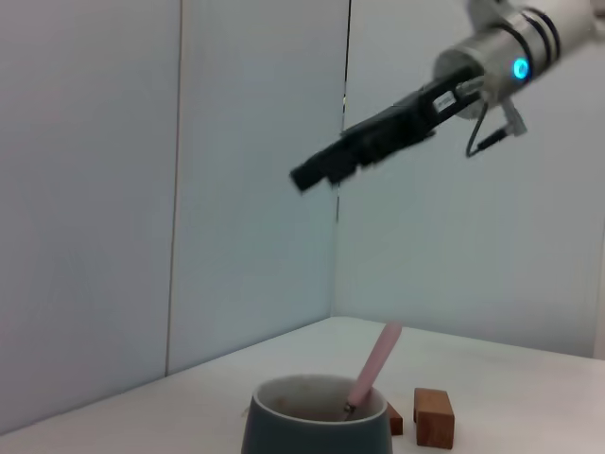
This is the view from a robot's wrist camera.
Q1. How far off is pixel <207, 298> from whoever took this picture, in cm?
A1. 69.1

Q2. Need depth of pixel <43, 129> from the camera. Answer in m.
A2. 0.484

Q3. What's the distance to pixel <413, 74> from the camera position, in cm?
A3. 93.0

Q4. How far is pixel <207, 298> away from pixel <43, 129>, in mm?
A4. 285

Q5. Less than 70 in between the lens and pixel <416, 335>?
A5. Yes.

